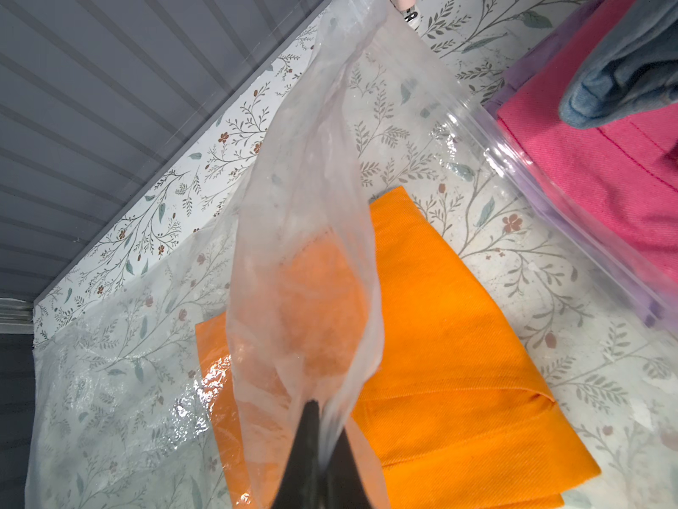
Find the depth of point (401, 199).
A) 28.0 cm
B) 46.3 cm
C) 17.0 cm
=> A
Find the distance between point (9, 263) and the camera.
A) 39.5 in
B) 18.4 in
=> B
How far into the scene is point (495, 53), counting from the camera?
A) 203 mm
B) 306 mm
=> B
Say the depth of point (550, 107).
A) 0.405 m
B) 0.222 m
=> B
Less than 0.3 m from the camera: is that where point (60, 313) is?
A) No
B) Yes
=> A
